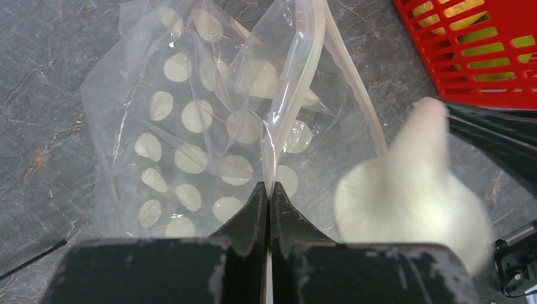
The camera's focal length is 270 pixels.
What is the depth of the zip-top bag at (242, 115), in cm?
29.8
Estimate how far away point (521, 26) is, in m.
0.212
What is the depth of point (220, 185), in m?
0.302
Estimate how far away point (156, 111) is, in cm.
28.9
